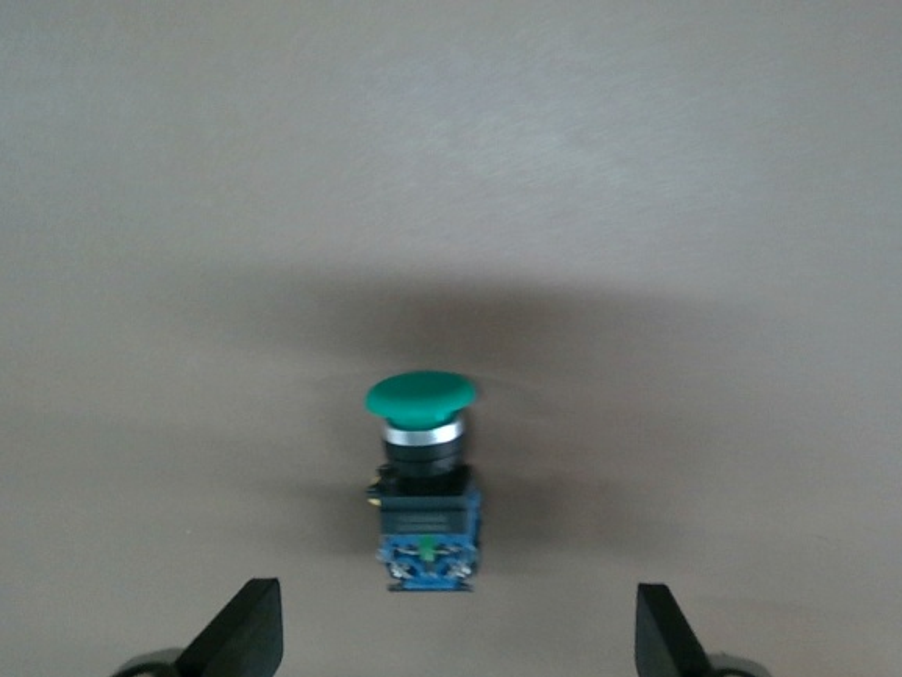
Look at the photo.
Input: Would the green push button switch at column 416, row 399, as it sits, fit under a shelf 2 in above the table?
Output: yes
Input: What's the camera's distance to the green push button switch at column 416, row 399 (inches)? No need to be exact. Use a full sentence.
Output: The green push button switch at column 416, row 399 appears at a camera distance of 8 in.
